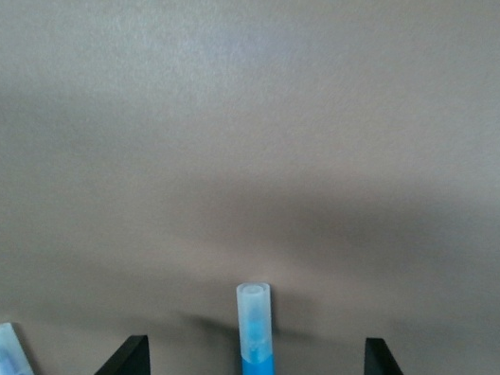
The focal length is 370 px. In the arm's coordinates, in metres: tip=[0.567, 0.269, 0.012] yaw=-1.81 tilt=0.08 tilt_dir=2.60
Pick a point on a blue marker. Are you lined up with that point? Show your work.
Blue marker: pixel (255, 363)
Going straight down, the gripper lands at: (262, 334)
Gap right in the picture ≈ -0.005 m
Gap up in the picture ≈ -0.015 m
Picture right, in the arm's axes = (cos(yaw), sin(yaw)) = (cos(-1.81), sin(-1.81)) = (-0.237, -0.972)
Picture up, in the arm's axes = (-sin(yaw), cos(yaw)) = (0.972, -0.237)
Move = gap right * picture right + gap up * picture up = -0.005 * (-0.237, -0.972) + (-0.015) * (0.972, -0.237) = (-0.013, 0.008) m
New position = tip + move = (0.567, 0.269) + (-0.013, 0.008) = (0.554, 0.277) m
Distance to move = sqrt((-0.013)^2 + 0.008^2) = 0.015 m
Lined up (within 0.02 m)? 0.015 < 0.02, so yes
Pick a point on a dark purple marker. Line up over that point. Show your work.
Dark purple marker: pixel (6, 368)
Going straight down, the gripper lands at: (262, 334)
Gap right in the picture ≈ -0.127 m
Gap up in the picture ≈ -0.018 m
Picture right, in the arm's axes = (cos(yaw), sin(yaw)) = (cos(-1.81), sin(-1.81)) = (-0.237, -0.972)
Picture up, in the arm's axes = (-sin(yaw), cos(yaw)) = (0.972, -0.237)
Move = gap right * picture right + gap up * picture up = -0.127 * (-0.237, -0.972) + (-0.018) * (0.972, -0.237) = (0.013, 0.128) m
New position = tip + move = (0.567, 0.269) + (0.013, 0.128) = (0.580, 0.397) m
Distance to move = sqrt(0.013^2 + 0.128^2) = 0.129 m
Already lined up (within 0.02 m)? 0.129 >= 0.02, so no
